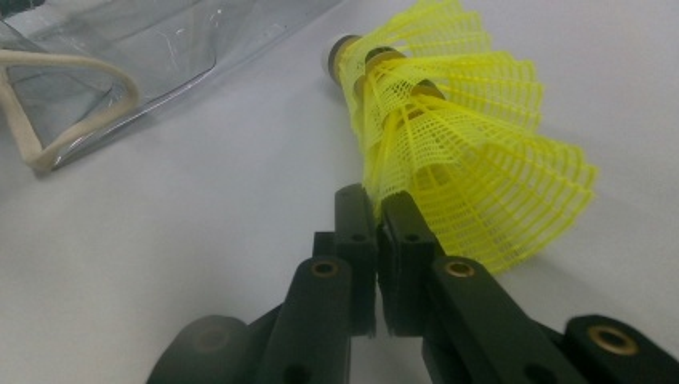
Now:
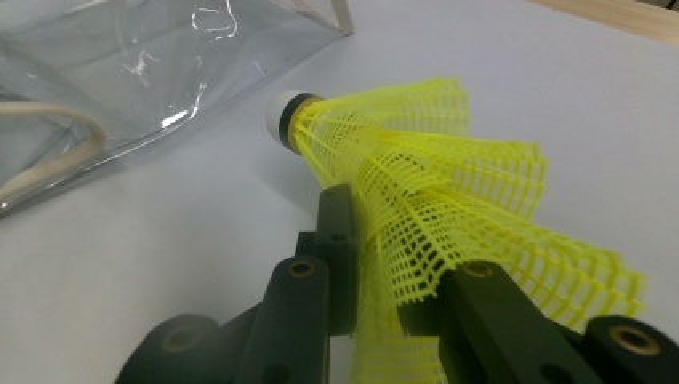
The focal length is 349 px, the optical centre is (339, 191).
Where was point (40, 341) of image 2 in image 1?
[92, 263]
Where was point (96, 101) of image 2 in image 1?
[132, 69]
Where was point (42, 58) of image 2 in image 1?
[85, 39]
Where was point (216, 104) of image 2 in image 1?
[239, 60]
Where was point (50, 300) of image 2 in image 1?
[98, 231]
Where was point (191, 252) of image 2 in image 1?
[217, 185]
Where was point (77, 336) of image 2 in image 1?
[121, 259]
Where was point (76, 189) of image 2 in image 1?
[116, 142]
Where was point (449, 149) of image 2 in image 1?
[459, 59]
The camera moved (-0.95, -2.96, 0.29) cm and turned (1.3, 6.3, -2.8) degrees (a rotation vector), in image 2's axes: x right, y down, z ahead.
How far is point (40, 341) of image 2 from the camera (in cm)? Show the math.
Match in image 1: (92, 263)
Lens distortion: small
With the camera's turn undone = (92, 263) rotated by (-1.3, -6.3, 2.8) degrees = (24, 264)
Shift in y = 264 - 341 = -77 px
Pixels from centre = 264 - 191 = 73 px
Depth = (focal length × move down - pixels from centre × move ahead) / shift = (349 × (-2.96) - 73 × 0.29) / (-77) = (-1033.04 - 21.17) / (-77) = -1054.21 / (-77) = 13.7 cm
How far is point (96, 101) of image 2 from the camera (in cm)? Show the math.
Match in image 1: (132, 69)
Lens distortion: small
With the camera's turn undone = (132, 69) rotated by (-1.3, -6.3, 2.8) degrees = (85, 57)
Shift in y = 57 - 101 = -44 px
Pixels from centre = 57 - 191 = -134 px
Depth = (focal length × move down - pixels from centre × move ahead) / shift = (349 × (-2.96) - (-134) × 0.29) / (-44) = (-1033.04 - (-38.86)) / (-44) = -994.18 / (-44) = 22.6 cm
